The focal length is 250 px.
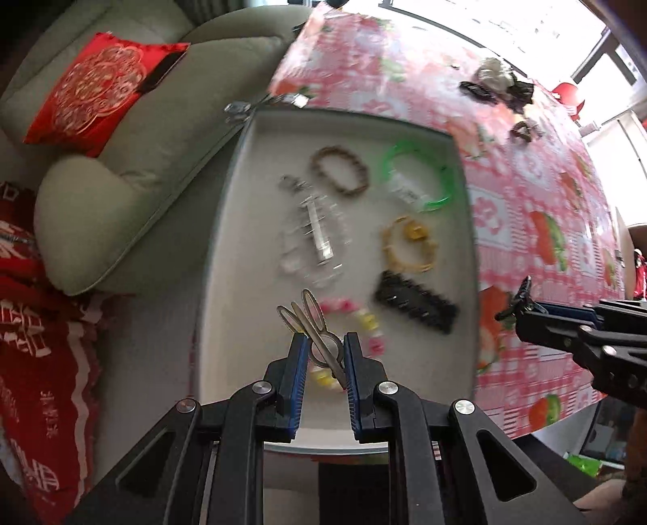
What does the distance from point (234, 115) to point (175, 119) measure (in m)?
0.22

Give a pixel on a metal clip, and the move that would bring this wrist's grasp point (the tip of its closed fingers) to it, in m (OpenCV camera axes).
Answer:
[319, 339], offset (-0.004, 0.000, 0.004)

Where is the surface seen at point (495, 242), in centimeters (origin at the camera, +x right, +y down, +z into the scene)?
(18.5, -3.7, 22.4)

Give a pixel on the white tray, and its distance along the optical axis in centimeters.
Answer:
[226, 226], 18.5 centimeters

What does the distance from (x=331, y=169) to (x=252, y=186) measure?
76 millimetres

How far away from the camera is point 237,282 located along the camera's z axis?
0.19 metres

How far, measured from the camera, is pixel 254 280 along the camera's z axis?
0.20 m

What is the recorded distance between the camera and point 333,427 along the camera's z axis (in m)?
0.18

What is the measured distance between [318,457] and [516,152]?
461mm

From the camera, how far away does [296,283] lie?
19.7 cm

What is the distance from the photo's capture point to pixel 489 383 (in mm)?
195

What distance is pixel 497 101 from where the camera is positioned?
0.29 meters

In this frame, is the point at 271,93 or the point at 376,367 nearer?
the point at 376,367

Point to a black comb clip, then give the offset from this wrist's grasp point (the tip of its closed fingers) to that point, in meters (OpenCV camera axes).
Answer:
(416, 307), offset (0.074, -0.009, 0.063)

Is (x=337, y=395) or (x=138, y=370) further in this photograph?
(x=138, y=370)

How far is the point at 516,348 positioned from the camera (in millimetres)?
204

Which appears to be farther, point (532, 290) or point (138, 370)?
point (138, 370)

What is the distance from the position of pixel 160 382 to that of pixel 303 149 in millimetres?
875

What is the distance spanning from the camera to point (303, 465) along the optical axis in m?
0.65

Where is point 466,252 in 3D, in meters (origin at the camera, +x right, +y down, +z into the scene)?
(0.125, -0.021, 0.196)
